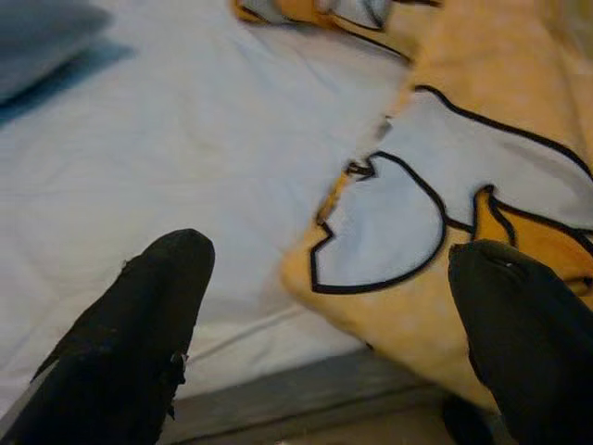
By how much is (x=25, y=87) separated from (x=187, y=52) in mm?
165

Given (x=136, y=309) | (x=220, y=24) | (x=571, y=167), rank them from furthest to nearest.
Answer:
(x=220, y=24), (x=571, y=167), (x=136, y=309)

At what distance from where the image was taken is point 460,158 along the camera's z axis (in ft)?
0.937

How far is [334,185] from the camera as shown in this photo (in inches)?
11.97

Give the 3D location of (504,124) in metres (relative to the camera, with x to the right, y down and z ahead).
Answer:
(0.156, -0.078, 0.288)

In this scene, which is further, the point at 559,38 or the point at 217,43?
the point at 217,43

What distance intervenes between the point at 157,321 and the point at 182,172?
0.899 ft

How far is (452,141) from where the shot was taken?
292mm

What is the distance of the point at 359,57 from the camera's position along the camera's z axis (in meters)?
0.379

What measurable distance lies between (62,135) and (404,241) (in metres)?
0.329

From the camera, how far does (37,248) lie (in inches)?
11.79

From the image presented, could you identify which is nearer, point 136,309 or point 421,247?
point 136,309

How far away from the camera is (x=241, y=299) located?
0.908 ft

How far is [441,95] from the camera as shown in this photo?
1.008 feet

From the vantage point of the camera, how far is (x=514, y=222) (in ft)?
0.864

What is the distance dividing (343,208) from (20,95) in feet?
1.200

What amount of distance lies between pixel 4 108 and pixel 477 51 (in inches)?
17.96

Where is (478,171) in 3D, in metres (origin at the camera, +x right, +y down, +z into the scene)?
(0.132, -0.041, 0.280)

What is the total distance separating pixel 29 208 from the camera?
320 mm

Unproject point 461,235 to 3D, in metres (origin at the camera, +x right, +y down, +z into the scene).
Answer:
(0.114, 0.007, 0.267)

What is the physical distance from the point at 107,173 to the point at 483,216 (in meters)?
0.308

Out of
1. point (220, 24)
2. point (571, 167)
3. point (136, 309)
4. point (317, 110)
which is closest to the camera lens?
point (136, 309)

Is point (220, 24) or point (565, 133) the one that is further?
point (220, 24)
